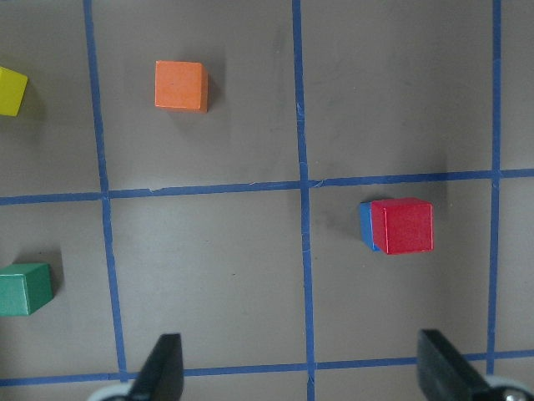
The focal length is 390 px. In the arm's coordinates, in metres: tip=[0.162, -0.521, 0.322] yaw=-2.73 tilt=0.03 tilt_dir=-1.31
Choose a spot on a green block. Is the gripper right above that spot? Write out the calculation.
Green block: at (25, 281)
Where the gripper would land: (278, 231)
Error right in the picture ≈ -0.292 m
Error up in the picture ≈ -0.048 m
Picture right, in the arm's axes = (cos(yaw), sin(yaw)) = (cos(-2.73), sin(-2.73)) = (-0.916, -0.400)
Picture up, in the arm's axes = (-sin(yaw), cos(yaw)) = (0.400, -0.916)
Move = error right × picture right + error up × picture up = -0.292 × (-0.916, -0.400) + (-0.048) × (0.400, -0.916) = (0.248, 0.161) m
New position = tip + move = (0.162, -0.521) + (0.248, 0.161) = (0.410, -0.360) m
Length of the move = √(0.248² + 0.161²) = 0.296 m
Lined up (within 0.02 m)? 0.296 ≥ 0.02, so no
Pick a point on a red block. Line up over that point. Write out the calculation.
Red block: at (403, 221)
Where the gripper would land: (278, 231)
Error right in the picture ≈ 0.123 m
Error up in the picture ≈ 0.021 m
Picture right, in the arm's axes = (cos(yaw), sin(yaw)) = (cos(-2.73), sin(-2.73)) = (-0.916, -0.400)
Picture up, in the arm's axes = (-sin(yaw), cos(yaw)) = (0.400, -0.916)
Move = error right × picture right + error up × picture up = 0.123 × (-0.916, -0.400) + 0.021 × (0.400, -0.916) = (-0.104, -0.068) m
New position = tip + move = (0.162, -0.521) + (-0.104, -0.068) = (0.058, -0.589) m
Length of the move = √((-0.104)² + (-0.068)²) = 0.124 m
Lined up before the move (within 0.02 m)? 0.124 ≥ 0.02, so no
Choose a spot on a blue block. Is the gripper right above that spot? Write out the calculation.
Blue block: at (365, 223)
Where the gripper would land: (278, 231)
Error right in the picture ≈ 0.103 m
Error up in the picture ≈ 0.011 m
Picture right, in the arm's axes = (cos(yaw), sin(yaw)) = (cos(-2.73), sin(-2.73)) = (-0.916, -0.400)
Picture up, in the arm's axes = (-sin(yaw), cos(yaw)) = (0.400, -0.916)
Move = error right × picture right + error up × picture up = 0.103 × (-0.916, -0.400) + 0.011 × (0.400, -0.916) = (-0.090, -0.051) m
New position = tip + move = (0.162, -0.521) + (-0.090, -0.051) = (0.072, -0.572) m
Length of the move = √((-0.090)² + (-0.051)²) = 0.103 m
Lined up (within 0.02 m)? 0.103 ≥ 0.02, so no
